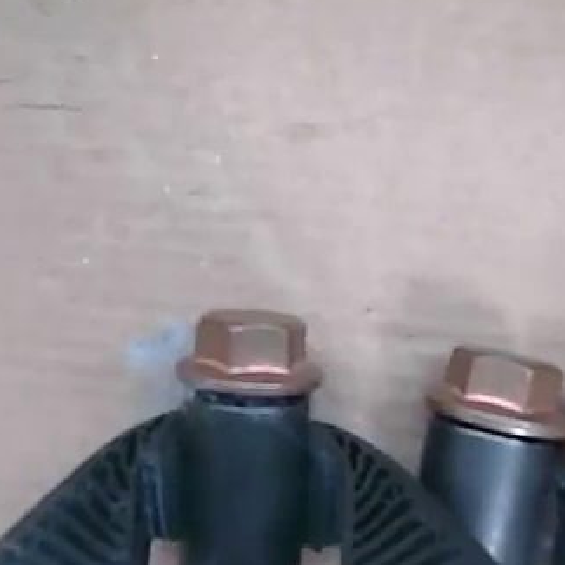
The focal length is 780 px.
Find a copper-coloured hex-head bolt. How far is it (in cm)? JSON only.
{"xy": [249, 352], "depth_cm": 10.9}
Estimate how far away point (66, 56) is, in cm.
13.9
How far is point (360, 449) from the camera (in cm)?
11.4
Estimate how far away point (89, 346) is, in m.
0.138
